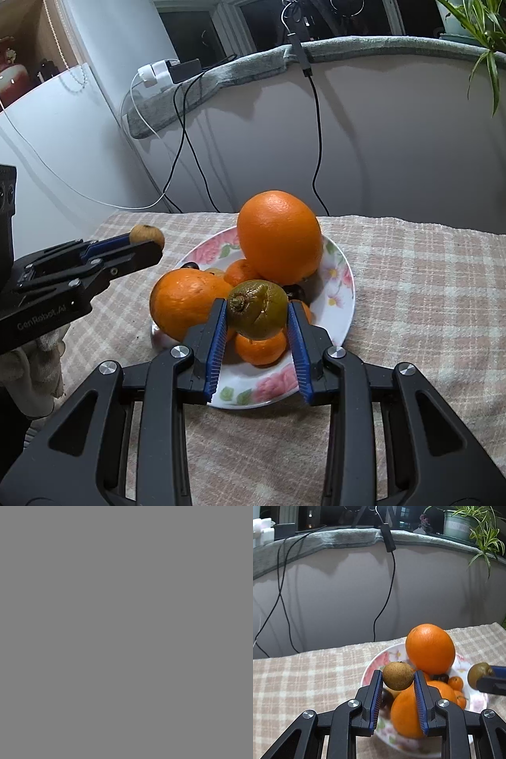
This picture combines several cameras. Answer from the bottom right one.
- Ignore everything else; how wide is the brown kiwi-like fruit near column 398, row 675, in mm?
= 24
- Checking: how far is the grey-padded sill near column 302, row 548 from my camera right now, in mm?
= 240
